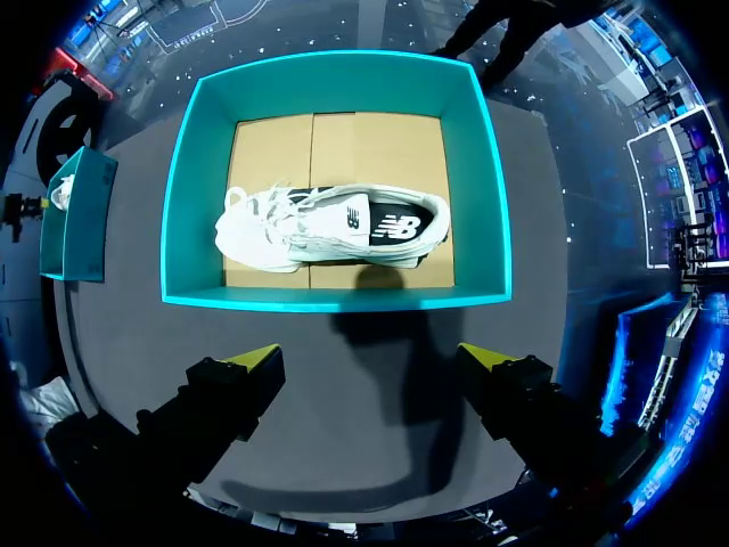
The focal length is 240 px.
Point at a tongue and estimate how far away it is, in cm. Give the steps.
Location: (340, 217)
Opposite edges: (302, 219), (369, 219)
Apparent size = 369 − 302 = 67 px
Real size ≈ 6.9 cm
Distance = focal length × real size ÷ apparent size = 240 × 6.9 ÷ 67 = 24.7 cm
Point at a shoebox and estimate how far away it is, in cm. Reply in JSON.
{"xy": [327, 119], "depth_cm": 33.9}
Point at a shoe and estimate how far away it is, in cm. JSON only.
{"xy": [277, 228], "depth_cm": 23.8}
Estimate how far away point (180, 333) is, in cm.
32.2
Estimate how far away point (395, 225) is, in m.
0.293
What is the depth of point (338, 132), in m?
0.339
